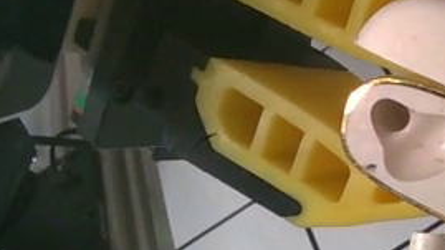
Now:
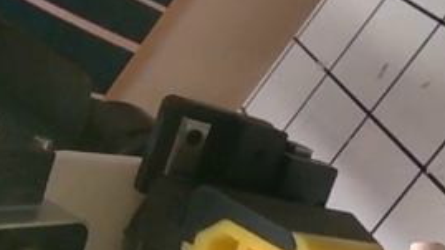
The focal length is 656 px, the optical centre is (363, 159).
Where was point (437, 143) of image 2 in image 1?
hidden
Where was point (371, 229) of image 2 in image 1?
hidden
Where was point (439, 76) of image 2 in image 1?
out of view
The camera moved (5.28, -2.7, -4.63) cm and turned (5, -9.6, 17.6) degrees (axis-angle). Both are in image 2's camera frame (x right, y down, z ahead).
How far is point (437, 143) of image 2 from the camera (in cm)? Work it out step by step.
In image 1: hidden, so can't triangulate
Estimated depth: about 49.6 cm
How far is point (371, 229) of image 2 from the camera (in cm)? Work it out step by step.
In image 1: hidden, so can't triangulate
Estimated depth: about 50.5 cm
